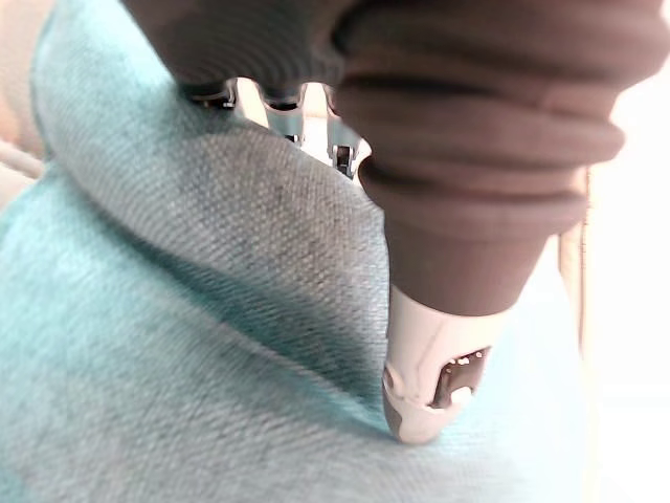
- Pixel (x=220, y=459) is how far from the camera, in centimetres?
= 10.4
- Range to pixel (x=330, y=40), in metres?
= 0.069
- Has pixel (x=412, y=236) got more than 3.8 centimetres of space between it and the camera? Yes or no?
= Yes.
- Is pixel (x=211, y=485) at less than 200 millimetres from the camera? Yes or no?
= Yes.
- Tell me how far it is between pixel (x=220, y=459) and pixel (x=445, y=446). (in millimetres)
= 72
